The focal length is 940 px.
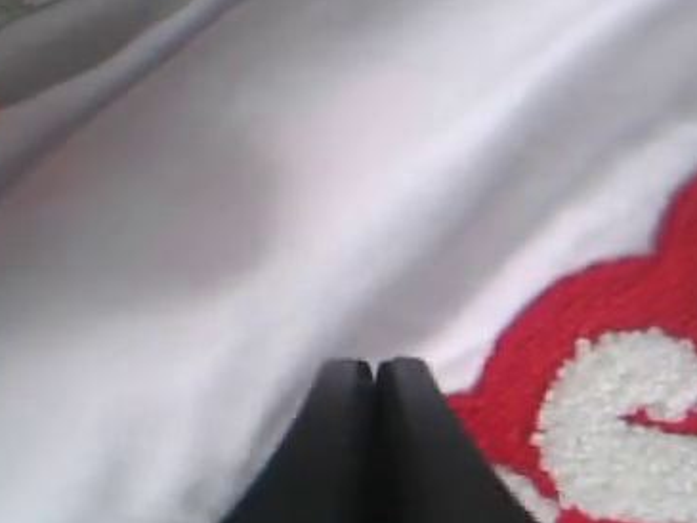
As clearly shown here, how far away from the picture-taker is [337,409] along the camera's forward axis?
10.2 centimetres

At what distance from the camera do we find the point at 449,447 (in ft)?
0.312

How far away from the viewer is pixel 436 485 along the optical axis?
0.288ft

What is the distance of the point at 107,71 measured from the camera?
171 millimetres

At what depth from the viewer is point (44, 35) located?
0.587 ft

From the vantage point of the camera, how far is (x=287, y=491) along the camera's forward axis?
0.286ft
